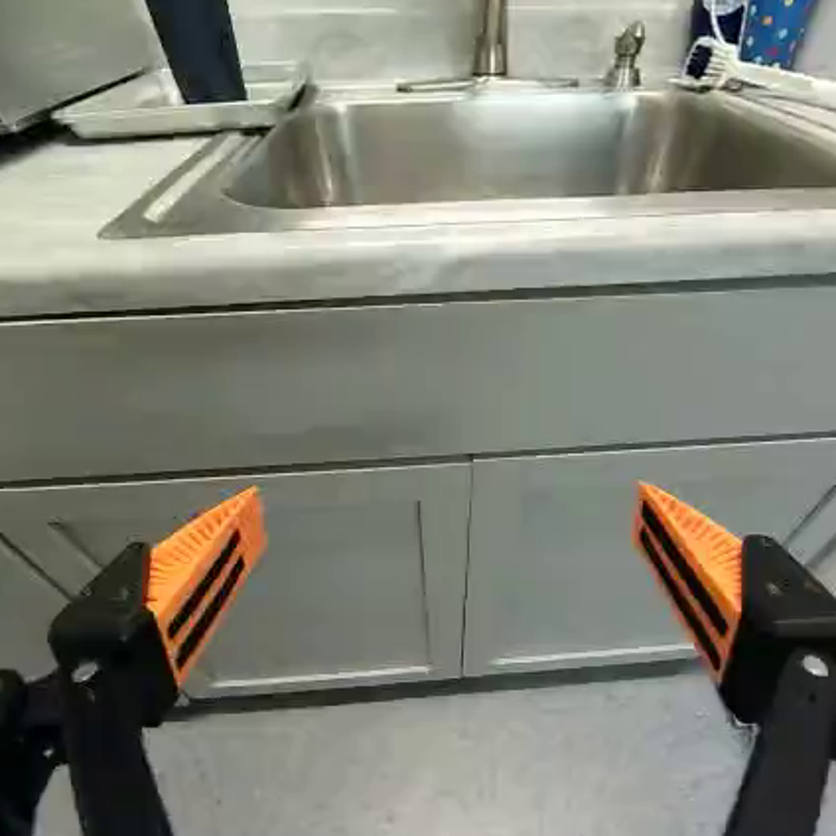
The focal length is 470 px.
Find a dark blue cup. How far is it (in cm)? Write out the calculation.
Pixel: (192, 18)
Opposite edges: (152, 19), (227, 4)
Size in the image = sqrt((227 - 152)**2 + (19 - 4)**2) = 76 px
Real size ~ 7.7 cm
Distance from the camera = focal length * real size / size in the image = 470 * 7.7 / 76 = 47.6 cm
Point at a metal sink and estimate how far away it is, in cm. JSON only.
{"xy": [486, 146], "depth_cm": 67.7}
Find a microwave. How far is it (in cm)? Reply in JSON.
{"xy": [34, 2], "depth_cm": 45.0}
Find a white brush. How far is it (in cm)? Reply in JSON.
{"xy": [811, 93], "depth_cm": 56.1}
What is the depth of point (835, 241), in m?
0.301
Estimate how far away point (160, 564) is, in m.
0.134
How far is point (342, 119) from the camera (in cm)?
64.3
